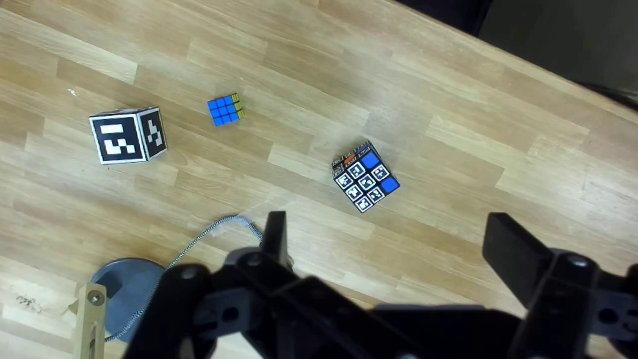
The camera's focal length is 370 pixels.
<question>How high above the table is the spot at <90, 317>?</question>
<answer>9.2cm</answer>
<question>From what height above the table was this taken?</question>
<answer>44.5cm</answer>
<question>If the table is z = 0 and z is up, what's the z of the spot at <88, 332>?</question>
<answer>10.7cm</answer>
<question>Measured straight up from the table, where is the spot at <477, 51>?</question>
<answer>0.0cm</answer>
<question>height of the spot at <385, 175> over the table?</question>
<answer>5.4cm</answer>
